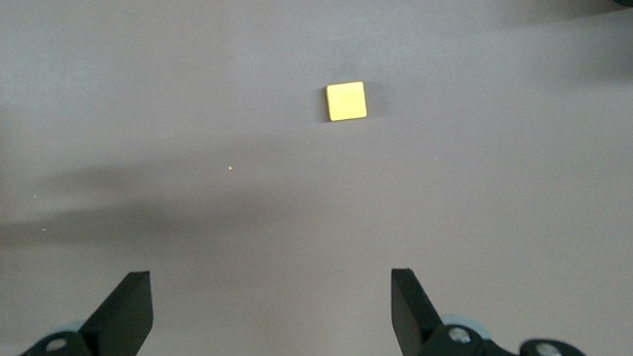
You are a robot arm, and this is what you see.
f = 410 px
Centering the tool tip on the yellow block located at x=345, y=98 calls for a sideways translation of 8 centimetres to the right.
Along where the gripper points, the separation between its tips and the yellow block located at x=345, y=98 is 42 centimetres.
